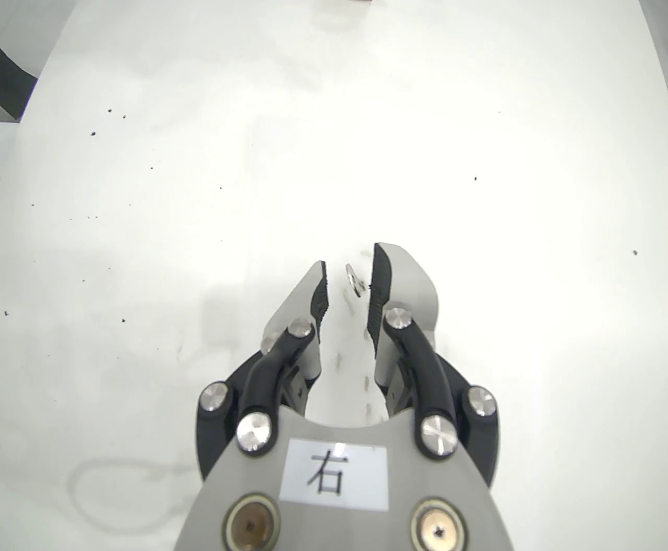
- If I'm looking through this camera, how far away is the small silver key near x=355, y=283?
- Roughly 16.1 cm.
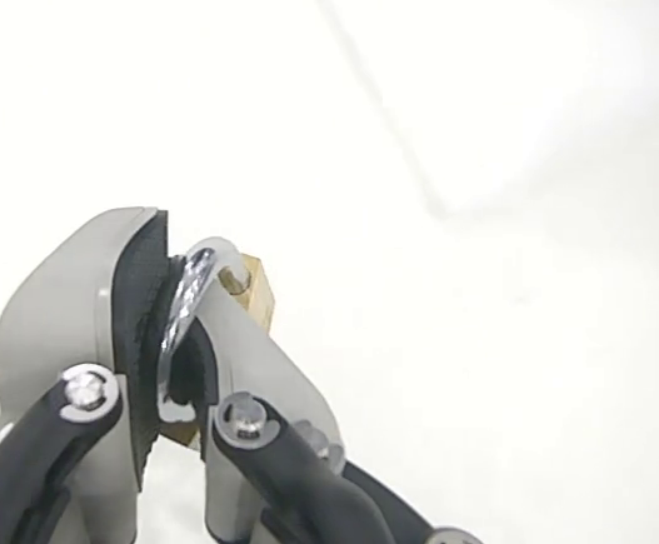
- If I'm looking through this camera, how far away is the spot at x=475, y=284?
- Roughly 22.8 cm.
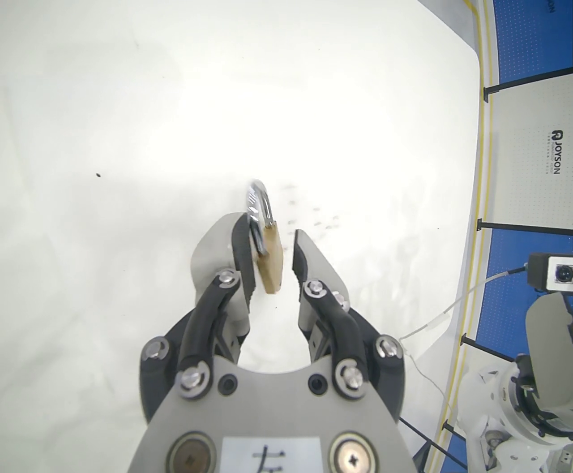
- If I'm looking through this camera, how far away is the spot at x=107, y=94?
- Roughly 10.9 cm.
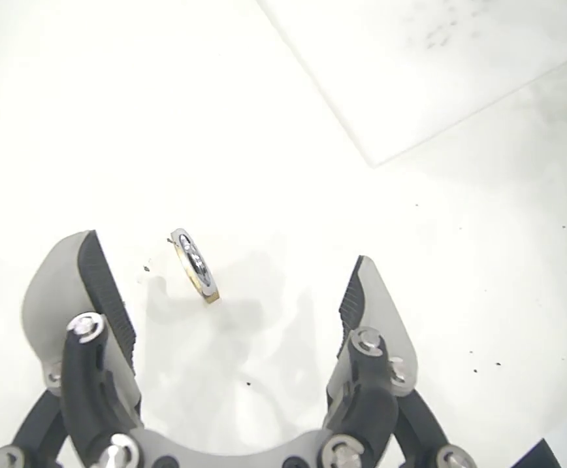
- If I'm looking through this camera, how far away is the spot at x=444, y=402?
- Roughly 22.1 cm.
